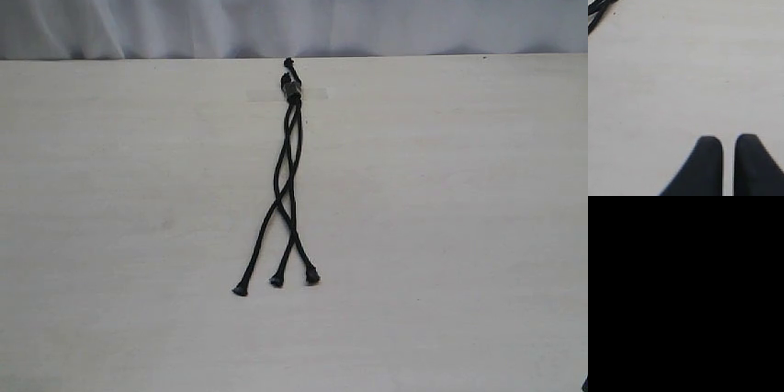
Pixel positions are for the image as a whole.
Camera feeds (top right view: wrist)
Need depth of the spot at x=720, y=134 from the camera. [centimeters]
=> The depth is 38.6 cm.
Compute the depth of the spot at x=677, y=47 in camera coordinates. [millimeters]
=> About 492 mm from the camera.
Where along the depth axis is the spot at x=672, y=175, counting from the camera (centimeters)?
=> It's 35.6 cm away.
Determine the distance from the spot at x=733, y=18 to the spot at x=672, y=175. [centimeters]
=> Roughly 24.9 cm in a straight line.
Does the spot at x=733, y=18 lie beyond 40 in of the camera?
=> Nope.
